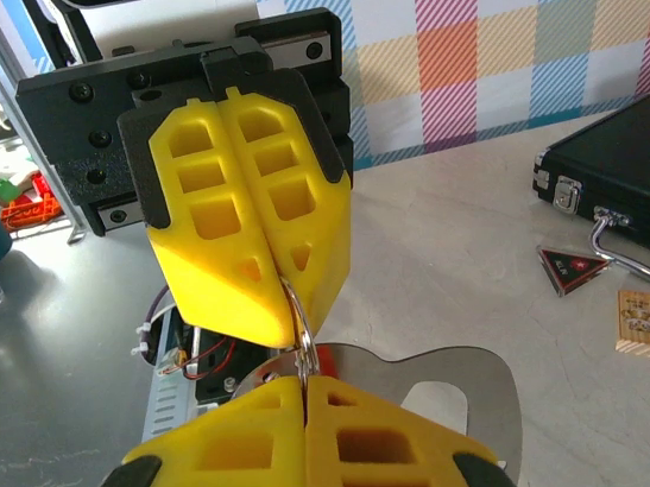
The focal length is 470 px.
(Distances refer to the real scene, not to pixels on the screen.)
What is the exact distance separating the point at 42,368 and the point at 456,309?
43.9 cm

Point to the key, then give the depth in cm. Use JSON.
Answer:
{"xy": [307, 359], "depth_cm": 10.0}

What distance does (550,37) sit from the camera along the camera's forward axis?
0.697 meters

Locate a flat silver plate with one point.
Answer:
[458,371]

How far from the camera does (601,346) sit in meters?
0.402

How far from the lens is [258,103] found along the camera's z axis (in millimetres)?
122

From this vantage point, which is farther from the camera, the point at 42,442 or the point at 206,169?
the point at 42,442

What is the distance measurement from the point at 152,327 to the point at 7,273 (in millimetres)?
312

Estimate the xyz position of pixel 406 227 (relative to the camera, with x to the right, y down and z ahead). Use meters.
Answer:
(0.099, -0.020, 0.576)

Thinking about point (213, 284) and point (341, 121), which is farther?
point (341, 121)

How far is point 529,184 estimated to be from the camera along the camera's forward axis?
602mm

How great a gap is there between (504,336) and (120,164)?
37.6 cm

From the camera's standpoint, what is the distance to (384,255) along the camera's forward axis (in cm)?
54.2

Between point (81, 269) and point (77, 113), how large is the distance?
0.569 metres

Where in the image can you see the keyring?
(301,329)

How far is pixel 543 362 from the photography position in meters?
0.399

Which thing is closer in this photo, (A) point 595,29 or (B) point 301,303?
(B) point 301,303

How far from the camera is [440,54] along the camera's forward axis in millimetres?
683

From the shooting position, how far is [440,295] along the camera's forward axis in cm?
47.8

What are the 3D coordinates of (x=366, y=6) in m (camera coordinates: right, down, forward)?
(0.056, -0.322, 0.627)
